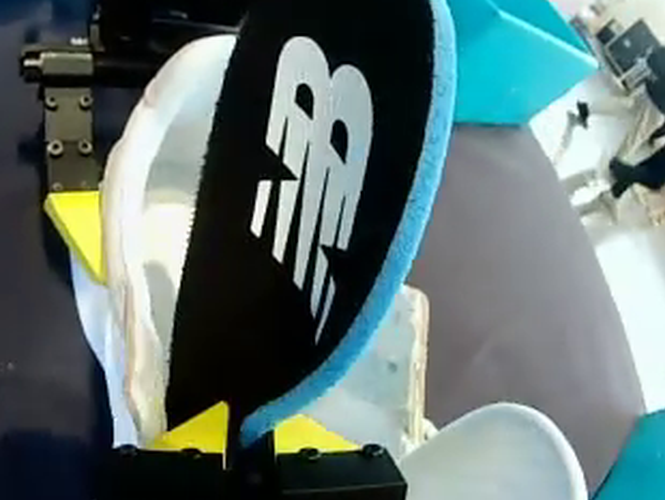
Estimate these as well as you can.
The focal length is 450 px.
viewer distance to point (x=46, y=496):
14.0cm
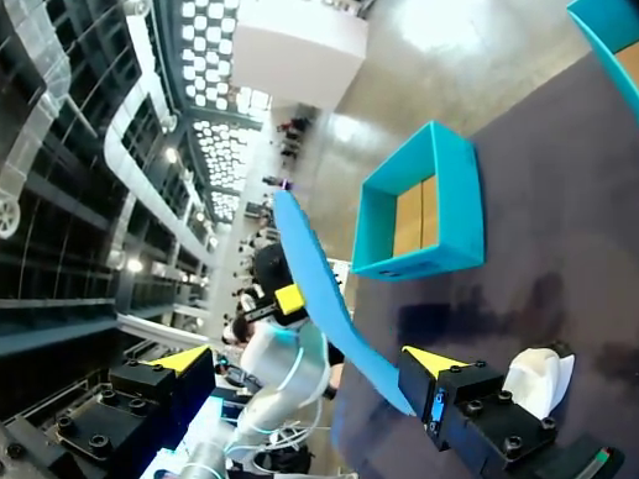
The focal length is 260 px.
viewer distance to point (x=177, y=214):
772.5cm
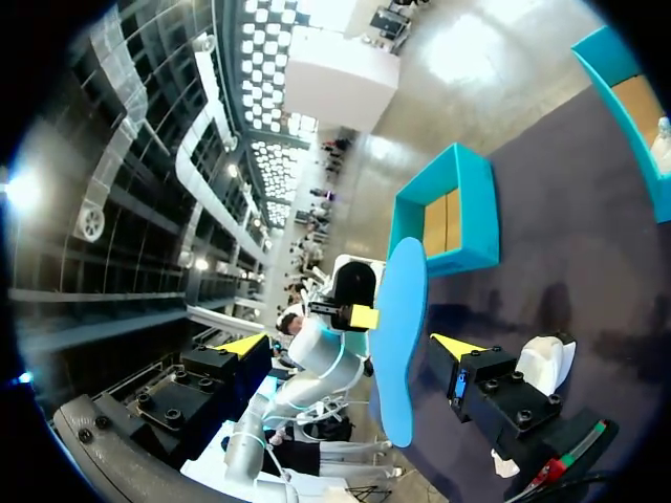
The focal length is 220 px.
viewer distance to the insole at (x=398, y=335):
20.0cm
